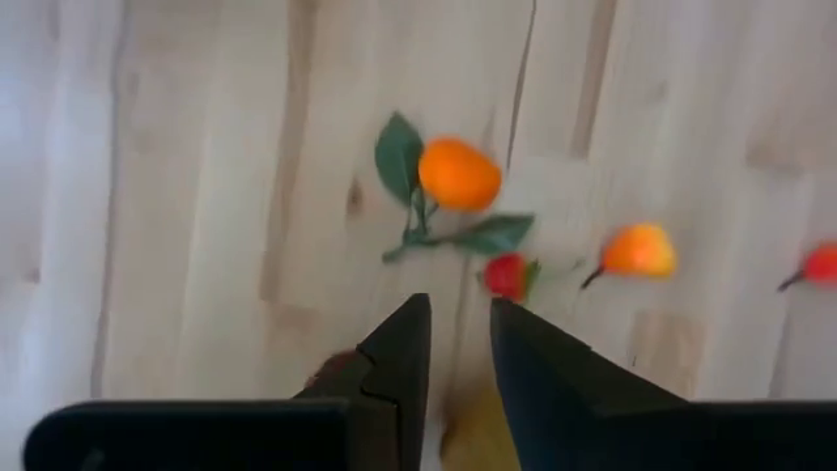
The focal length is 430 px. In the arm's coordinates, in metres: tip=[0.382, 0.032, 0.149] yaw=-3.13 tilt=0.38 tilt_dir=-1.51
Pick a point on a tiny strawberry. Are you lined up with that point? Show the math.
Tiny strawberry: pixel (508, 274)
Where the gripper would land: (445, 279)
Offset right in the picture ≈ 0.034 m
Offset up in the picture ≈ 0.004 m
Picture right, in the arm's axes = (cos(yaw), sin(yaw)) = (cos(-3.13), sin(-3.13)) = (-1.000, -0.012)
Picture up, in the arm's axes = (-sin(yaw), cos(yaw)) = (0.012, -1.000)
Move = offset right × picture right + offset up × picture up = 0.034 × (-1.000, -0.012) + 0.004 × (0.012, -1.000) = (-0.034, -0.004) m
Target = tip + move = (0.382, 0.032) + (-0.034, -0.004) = (0.348, 0.028) m
Length of the move = √((-0.034)² + (-0.004)²) = 0.034 m
Lined up (within 0.02 m)? 0.034 ≥ 0.02, so no
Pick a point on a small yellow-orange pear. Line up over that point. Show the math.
Small yellow-orange pear: pixel (638, 251)
Where the gripper would land: (445, 279)
Offset right in the picture ≈ 0.099 m
Offset up in the picture ≈ 0.016 m
Picture right, in the arm's axes = (cos(yaw), sin(yaw)) = (cos(-3.13), sin(-3.13)) = (-1.000, -0.012)
Picture up, in the arm's axes = (-sin(yaw), cos(yaw)) = (0.012, -1.000)
Move = offset right × picture right + offset up × picture up = 0.099 × (-1.000, -0.012) + 0.016 × (0.012, -1.000) = (-0.099, -0.017) m
Target = tip + move = (0.382, 0.032) + (-0.099, -0.017) = (0.283, 0.015) m
Length of the move = √((-0.099)² + (-0.017)²) = 0.100 m
Lined up before the move (within 0.02 m)? 0.100 ≥ 0.02, so no
